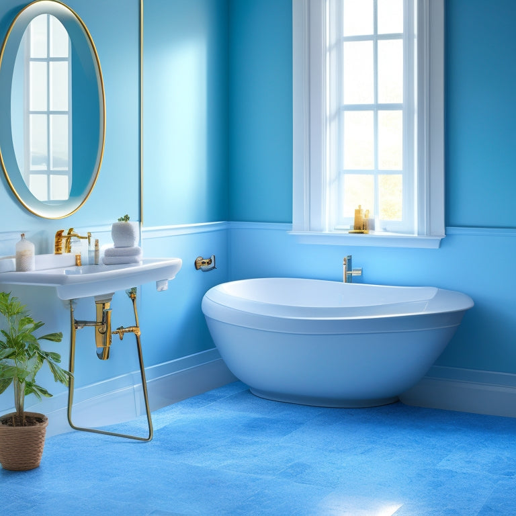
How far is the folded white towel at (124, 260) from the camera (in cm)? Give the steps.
Edges: (102, 261), (141, 259)
True size ~ 17.3 cm
Size in pixels = sqrt((141 - 102)**2 + (261 - 259)**2) = 39 px
Focal length ~ 750 px
Distance from the camera = focal length * true size / size in pixels = 750 * 17.3 / 39 = 332.7 cm
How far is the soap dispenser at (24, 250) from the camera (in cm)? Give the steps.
Edges: (23, 233), (23, 271)
True size ~ 15.6 cm
Size in pixels = 271 - 233 = 38 px
Distance from the camera = focal length * true size / size in pixels = 750 * 15.6 / 38 = 307.9 cm
